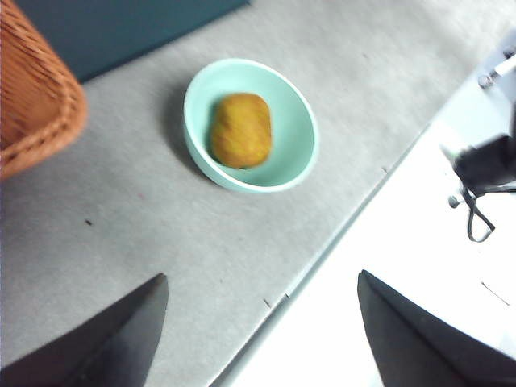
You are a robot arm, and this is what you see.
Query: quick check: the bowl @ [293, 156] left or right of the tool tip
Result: right
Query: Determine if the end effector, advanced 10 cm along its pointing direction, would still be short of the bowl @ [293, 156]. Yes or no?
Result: Yes
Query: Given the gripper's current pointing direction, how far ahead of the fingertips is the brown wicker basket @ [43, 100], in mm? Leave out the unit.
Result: 143
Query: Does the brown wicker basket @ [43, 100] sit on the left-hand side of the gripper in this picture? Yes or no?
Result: Yes
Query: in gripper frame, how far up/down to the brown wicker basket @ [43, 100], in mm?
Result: up by 44
